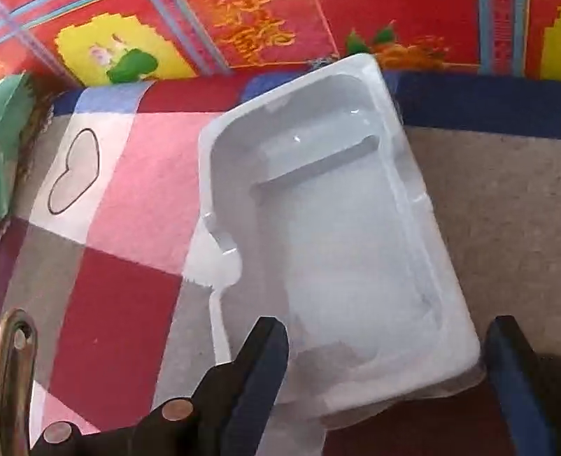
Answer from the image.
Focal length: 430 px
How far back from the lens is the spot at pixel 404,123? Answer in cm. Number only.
15.4
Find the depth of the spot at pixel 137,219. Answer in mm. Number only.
194
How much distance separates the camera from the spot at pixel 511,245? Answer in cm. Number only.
12.0
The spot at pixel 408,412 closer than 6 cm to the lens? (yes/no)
no
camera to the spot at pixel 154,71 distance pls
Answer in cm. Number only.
23.5
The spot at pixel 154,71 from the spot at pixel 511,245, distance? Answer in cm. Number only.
21.1
